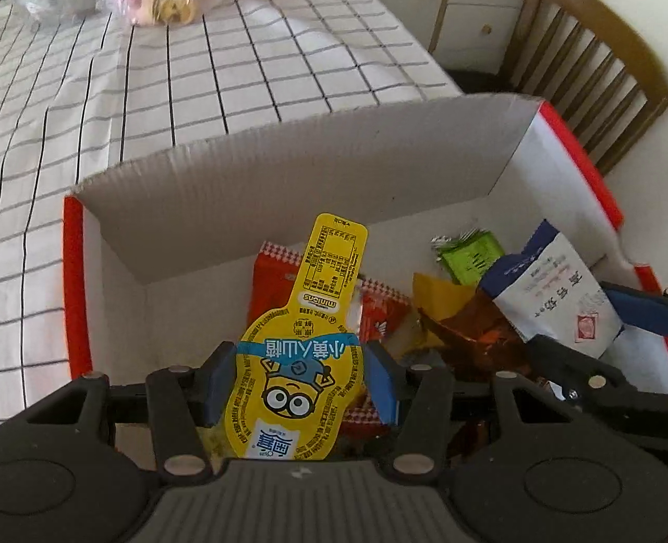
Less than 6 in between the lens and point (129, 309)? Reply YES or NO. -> NO
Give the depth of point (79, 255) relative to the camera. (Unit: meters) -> Approximately 0.144 m
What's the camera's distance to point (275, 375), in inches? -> Approximately 5.8 in
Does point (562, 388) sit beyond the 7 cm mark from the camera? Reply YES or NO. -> YES
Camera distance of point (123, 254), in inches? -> Approximately 8.1 in
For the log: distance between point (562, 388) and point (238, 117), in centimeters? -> Approximately 31.4 cm
